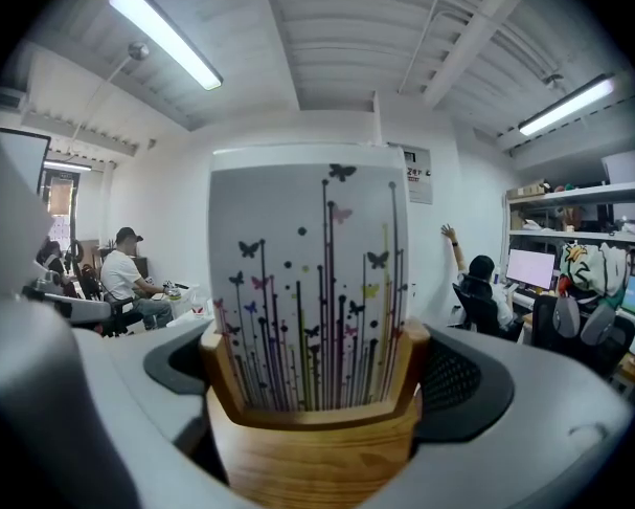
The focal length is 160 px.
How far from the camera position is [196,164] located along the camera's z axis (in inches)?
62.92

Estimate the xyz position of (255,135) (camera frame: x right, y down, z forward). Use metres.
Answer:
(-0.734, -1.421, 1.542)

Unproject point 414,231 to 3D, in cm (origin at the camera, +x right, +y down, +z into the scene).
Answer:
(92.9, -21.1, 136.7)

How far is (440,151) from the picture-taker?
1.24 meters

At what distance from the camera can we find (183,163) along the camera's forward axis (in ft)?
5.26

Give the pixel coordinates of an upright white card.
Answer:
(308, 279)

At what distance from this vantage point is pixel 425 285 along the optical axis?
4.632 ft

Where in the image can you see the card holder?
(311, 415)

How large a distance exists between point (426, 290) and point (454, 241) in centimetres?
58.2

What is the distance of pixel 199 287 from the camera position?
5.659ft

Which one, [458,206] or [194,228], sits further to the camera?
[194,228]

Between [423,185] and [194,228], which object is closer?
[423,185]

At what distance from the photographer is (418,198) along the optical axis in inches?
52.13

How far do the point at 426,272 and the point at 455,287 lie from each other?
1.033 ft

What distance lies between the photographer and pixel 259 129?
60.34 inches

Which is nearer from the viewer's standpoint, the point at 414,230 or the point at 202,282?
the point at 414,230

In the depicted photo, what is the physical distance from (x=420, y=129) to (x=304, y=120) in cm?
127.8

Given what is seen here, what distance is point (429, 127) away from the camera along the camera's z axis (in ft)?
3.98

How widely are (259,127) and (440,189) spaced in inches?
84.62
